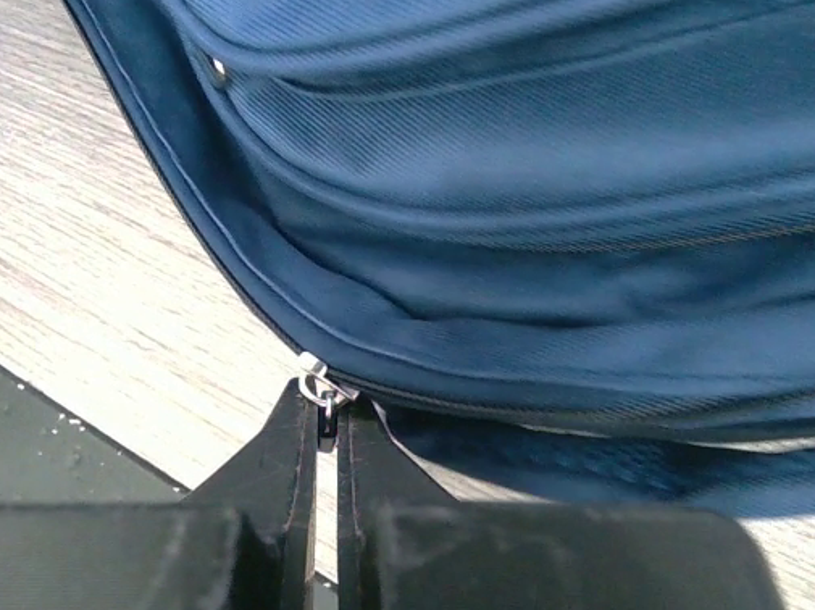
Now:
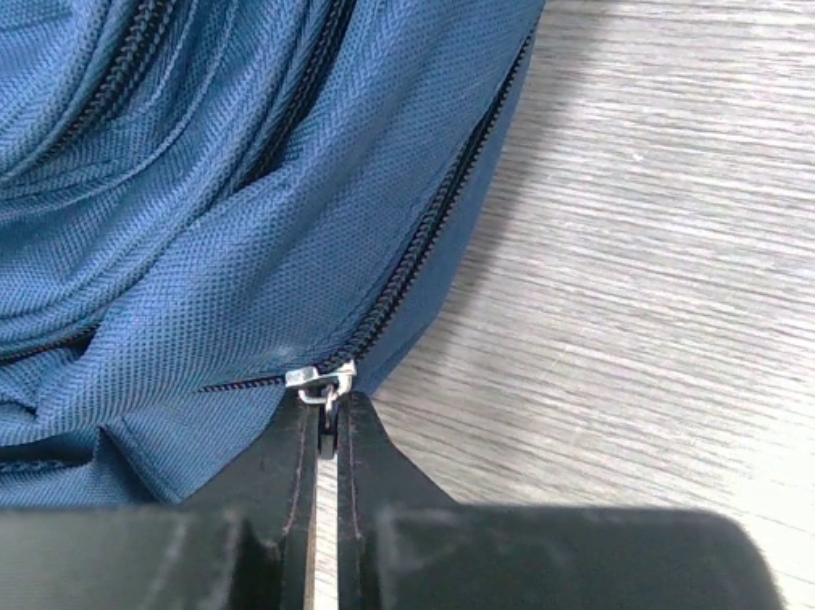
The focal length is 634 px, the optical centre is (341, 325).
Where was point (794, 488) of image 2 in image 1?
out of view
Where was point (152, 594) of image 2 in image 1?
on the gripper
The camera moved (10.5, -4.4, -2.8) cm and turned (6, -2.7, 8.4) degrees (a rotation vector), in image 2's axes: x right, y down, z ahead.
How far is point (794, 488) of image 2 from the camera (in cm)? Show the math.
Same point in image 1: out of view, so can't triangulate
Depth ≈ 15.2 cm
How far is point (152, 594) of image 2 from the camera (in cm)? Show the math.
Same point in image 1: it moves with the camera, so can't triangulate
Depth ≈ 3.6 cm
